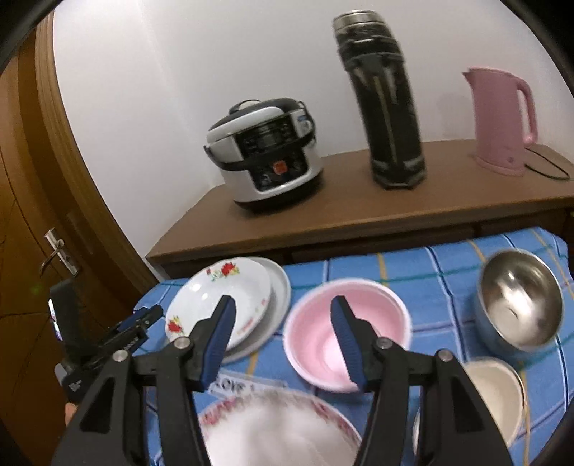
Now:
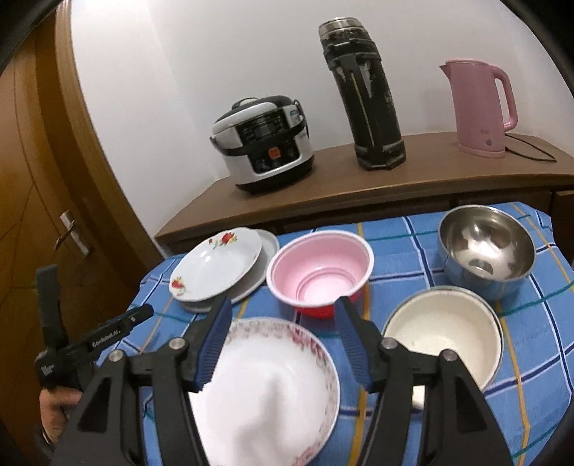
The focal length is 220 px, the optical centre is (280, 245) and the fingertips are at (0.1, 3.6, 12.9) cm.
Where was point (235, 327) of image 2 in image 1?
[248, 395]
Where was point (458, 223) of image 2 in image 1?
[494, 270]
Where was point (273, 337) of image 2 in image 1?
[293, 407]
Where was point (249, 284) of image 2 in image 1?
[258, 334]
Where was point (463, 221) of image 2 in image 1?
[500, 267]
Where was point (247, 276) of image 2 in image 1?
[255, 328]
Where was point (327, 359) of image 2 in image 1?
[354, 435]
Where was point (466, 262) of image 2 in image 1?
[499, 319]
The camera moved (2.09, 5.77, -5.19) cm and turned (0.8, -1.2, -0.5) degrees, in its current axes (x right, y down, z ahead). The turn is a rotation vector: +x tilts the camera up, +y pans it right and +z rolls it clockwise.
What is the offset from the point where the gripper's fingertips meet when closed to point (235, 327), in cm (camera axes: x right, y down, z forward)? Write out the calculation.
Match in image 1: (248, 395)
Lens distortion: too large to triangulate
Estimated depth ≈ 22.4 cm
Right of the camera ≈ -4.9 cm
Down from the camera ≈ 9.0 cm
Offset = (right, down, depth) − fingertips = (-4.9, 9.0, 22.4) − (0.1, 3.6, 12.9) = (-5.0, 5.4, 9.5) cm
Between the fingers? no
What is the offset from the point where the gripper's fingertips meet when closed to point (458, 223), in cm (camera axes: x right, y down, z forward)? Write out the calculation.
Match in image 1: (494, 270)
Lens distortion: too large to triangulate
Estimated depth ≈ 19.5 cm
Right of the camera ≈ 20.9 cm
Down from the camera ≈ -2.5 cm
Offset = (right, down, depth) − fingertips = (20.9, -2.5, 19.5) − (0.1, 3.6, 12.9) = (20.8, -6.1, 6.6) cm
Between the fingers? no
